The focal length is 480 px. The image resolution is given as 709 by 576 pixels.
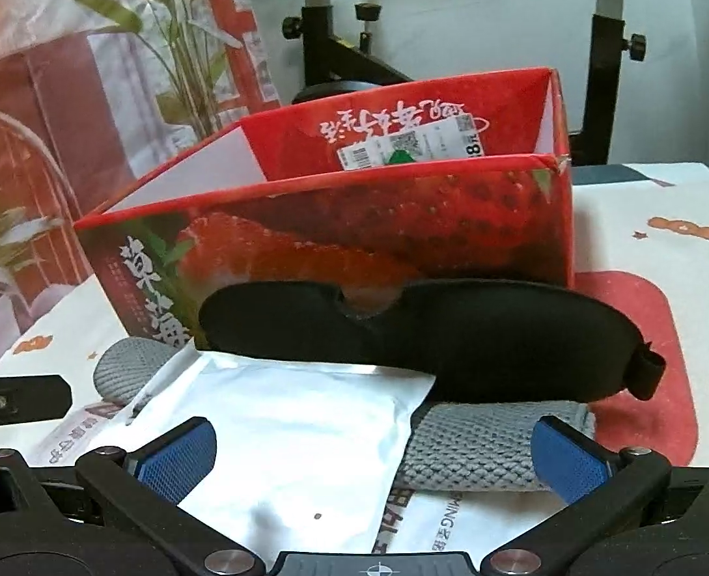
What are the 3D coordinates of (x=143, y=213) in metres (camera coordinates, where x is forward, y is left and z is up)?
(0.256, 0.120, 0.043)

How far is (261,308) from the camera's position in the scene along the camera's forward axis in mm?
238

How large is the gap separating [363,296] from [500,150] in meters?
0.22

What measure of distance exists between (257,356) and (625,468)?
20.2cm

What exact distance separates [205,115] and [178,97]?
0.06m

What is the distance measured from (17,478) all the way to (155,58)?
745mm

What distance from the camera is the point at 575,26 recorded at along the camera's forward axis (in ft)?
3.07

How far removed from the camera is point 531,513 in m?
0.17

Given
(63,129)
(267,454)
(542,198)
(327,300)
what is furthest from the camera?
(63,129)

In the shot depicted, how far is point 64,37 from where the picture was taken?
500mm

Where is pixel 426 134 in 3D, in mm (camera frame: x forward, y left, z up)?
(396, -60, 131)

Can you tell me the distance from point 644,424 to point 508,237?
4.53 inches

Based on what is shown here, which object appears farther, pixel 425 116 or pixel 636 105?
pixel 636 105

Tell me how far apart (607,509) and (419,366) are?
145mm

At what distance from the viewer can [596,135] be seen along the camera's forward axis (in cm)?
81.7

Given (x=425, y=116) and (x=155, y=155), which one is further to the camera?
(x=155, y=155)

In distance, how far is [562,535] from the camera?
0.06 meters

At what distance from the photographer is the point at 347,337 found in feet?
0.72

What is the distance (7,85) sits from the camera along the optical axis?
17.26 inches

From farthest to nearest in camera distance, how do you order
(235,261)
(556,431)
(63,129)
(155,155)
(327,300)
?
(155,155), (63,129), (235,261), (327,300), (556,431)

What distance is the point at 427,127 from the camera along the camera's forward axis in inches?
15.46

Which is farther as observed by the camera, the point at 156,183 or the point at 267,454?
the point at 156,183

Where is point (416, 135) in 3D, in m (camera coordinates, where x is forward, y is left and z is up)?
(0.400, -0.052, 0.130)
